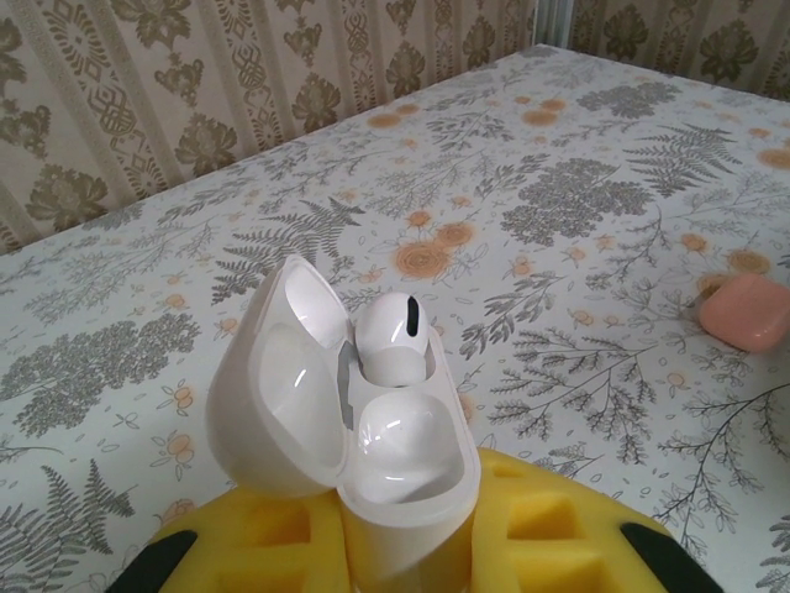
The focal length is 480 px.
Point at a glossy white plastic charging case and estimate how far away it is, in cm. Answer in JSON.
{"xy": [414, 493], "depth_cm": 6.9}
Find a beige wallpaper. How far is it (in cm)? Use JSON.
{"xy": [184, 75], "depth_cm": 46.6}
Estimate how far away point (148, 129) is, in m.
0.468
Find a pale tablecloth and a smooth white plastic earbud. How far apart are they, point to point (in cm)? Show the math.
Pale tablecloth: pixel (593, 184), depth ~ 44.5 cm
Smooth white plastic earbud: pixel (394, 336), depth ~ 9.2 cm
Offset in the image plane ~ 21.3 cm
Depth offset = 44.5 - 9.2 = 35.3 cm
Total distance = sqrt(offset in the image plane**2 + depth offset**2) = sqrt(21.3**2 + 35.3**2) = 41.2 cm
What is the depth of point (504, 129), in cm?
54.1
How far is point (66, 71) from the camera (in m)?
0.405
